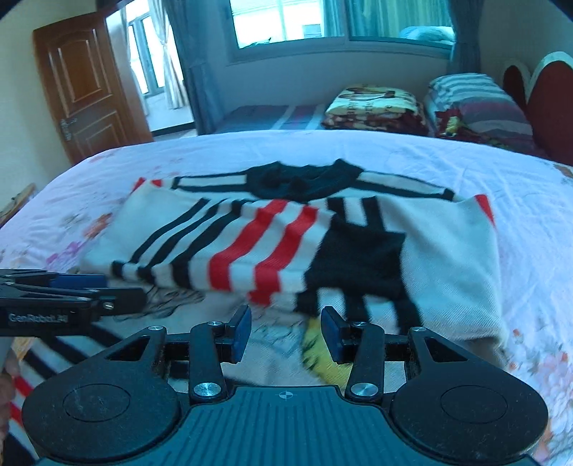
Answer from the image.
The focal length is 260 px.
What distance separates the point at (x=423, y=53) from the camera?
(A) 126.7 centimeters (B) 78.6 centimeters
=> A
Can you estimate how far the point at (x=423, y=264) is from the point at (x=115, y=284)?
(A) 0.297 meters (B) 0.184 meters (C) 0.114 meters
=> A
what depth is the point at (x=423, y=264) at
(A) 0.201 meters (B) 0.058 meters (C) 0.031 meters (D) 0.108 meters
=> A
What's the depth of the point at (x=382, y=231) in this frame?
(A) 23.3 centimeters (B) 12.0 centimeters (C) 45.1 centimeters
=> A
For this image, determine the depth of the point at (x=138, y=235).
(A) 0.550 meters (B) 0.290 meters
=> B
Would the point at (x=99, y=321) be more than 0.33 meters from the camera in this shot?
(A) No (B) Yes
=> A
